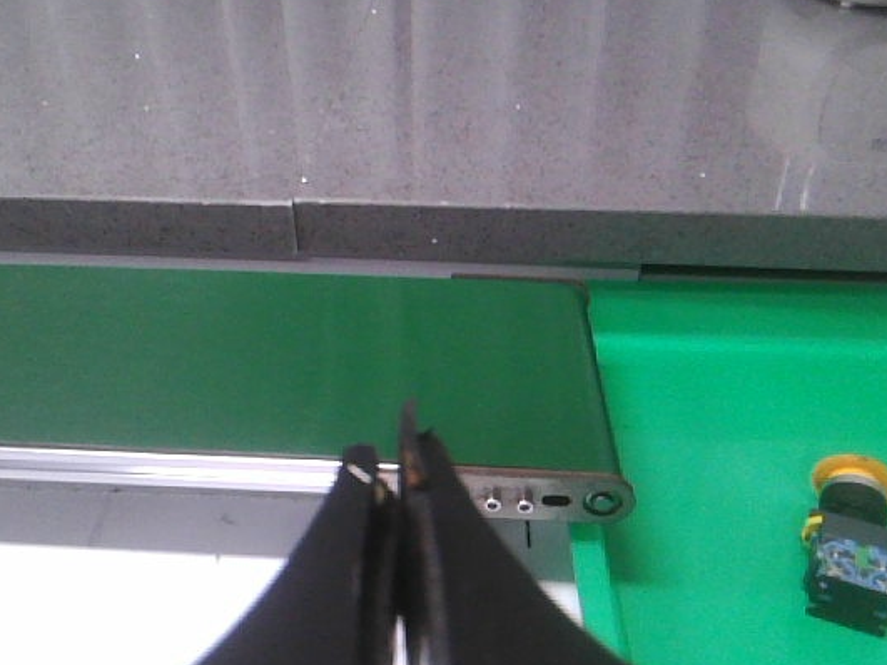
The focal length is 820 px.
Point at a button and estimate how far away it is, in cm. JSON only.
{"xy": [852, 540], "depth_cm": 37.1}
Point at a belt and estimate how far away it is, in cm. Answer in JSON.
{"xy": [219, 358], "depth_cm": 42.9}
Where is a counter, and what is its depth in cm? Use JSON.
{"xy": [353, 84], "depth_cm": 70.3}
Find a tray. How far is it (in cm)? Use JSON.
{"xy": [735, 401], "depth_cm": 49.5}
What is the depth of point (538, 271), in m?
0.537
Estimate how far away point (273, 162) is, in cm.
57.3
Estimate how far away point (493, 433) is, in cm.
38.0
